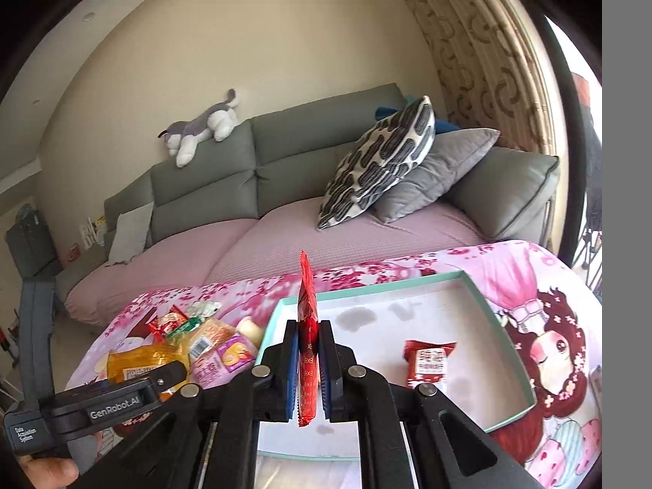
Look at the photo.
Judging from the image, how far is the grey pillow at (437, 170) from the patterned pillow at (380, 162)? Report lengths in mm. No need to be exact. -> 152
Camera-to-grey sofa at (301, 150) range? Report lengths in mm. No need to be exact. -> 982
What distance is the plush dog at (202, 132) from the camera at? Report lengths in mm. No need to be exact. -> 1086
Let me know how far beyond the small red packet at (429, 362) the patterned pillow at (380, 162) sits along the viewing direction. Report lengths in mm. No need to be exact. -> 262
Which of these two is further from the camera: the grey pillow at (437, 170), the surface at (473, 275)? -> grey pillow at (437, 170)
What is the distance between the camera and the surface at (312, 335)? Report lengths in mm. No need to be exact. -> 105
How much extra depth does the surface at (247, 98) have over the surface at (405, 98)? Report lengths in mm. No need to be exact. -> 223
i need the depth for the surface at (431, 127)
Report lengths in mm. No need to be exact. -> 383
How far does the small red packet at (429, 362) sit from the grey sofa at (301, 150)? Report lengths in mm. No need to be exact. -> 1019
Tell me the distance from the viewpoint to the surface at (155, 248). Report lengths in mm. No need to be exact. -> 1039
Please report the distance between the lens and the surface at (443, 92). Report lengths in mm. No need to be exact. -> 892
